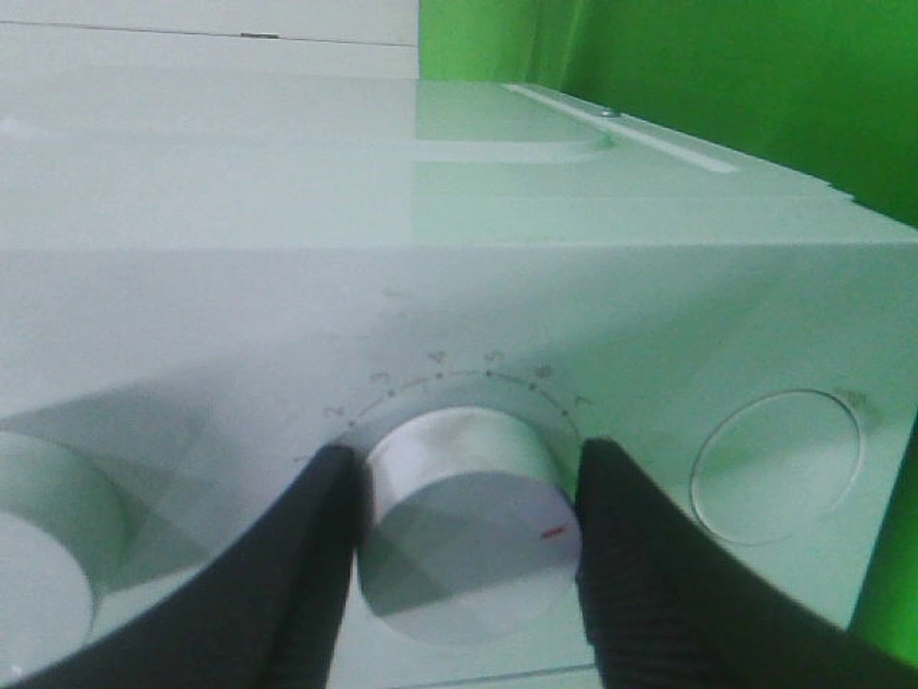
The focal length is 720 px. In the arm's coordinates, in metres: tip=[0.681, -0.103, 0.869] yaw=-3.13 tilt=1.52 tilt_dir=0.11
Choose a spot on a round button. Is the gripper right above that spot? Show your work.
Round button: at (781, 461)
Going straight down, the gripper lands at: (460, 505)
Error right in the image ~ -0.007 m, ignoring height (the point only appears right of the landing spot because of the viewpoint)
Error up in the image ~ 0.002 m
Image right, in the arm's axes = (cos(yaw), sin(yaw)) = (cos(-3.13), sin(-3.13)) = (-1.000, -0.012)
Image up, in the arm's axes = (-sin(yaw), cos(yaw)) = (0.012, -1.000)
Move = error right * image right + error up * image up = -0.007 * (-1.000, -0.012) + 0.002 * (0.012, -1.000) = (0.007, -0.002) m
Target = tip + move = (0.681, -0.103) + (0.007, -0.002) = (0.688, -0.105) m
Distance to move = sqrt(0.007**2 + (-0.002)**2) = 0.007 m
Lined up (within 0.02 m)? 0.007 < 0.02, so yes
